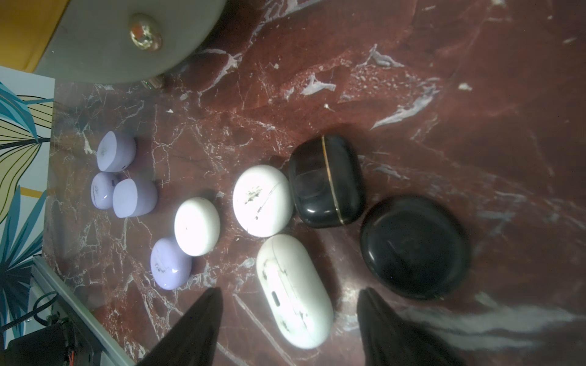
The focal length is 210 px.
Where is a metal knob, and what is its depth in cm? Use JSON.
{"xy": [145, 34], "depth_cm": 15.0}
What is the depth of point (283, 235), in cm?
14.5
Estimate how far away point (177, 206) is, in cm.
22.7
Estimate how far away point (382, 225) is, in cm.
10.7
